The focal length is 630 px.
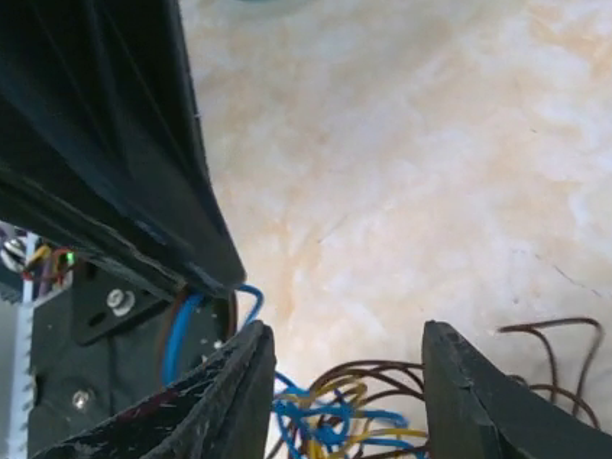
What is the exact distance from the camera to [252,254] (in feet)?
1.032

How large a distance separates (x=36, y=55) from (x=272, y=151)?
23.3 cm

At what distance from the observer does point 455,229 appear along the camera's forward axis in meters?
0.259

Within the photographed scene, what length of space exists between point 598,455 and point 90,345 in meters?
0.299

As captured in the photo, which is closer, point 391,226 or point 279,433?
point 279,433

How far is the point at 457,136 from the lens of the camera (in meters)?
0.283

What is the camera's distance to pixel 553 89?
0.269 metres

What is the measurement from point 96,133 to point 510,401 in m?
0.087

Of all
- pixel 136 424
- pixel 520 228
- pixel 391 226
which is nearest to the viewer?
pixel 136 424

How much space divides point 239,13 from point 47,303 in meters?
0.224

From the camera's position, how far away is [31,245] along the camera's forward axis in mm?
399

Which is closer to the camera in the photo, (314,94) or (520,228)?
(520,228)

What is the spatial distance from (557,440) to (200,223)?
0.086 m

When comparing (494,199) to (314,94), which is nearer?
(494,199)

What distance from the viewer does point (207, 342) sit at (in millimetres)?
297

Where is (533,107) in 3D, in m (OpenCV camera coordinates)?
(0.101, -0.054, 0.270)

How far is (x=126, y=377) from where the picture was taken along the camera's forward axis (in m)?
0.307

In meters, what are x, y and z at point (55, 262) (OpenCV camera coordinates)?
(-0.143, 0.019, 0.376)

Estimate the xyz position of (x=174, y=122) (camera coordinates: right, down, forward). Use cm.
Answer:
(-2.8, -2.3, 13.8)

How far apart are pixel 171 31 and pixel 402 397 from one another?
0.520 feet

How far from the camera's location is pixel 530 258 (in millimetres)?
235

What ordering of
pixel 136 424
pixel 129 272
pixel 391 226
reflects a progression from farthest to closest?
pixel 391 226 → pixel 129 272 → pixel 136 424

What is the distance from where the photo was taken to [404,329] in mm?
248
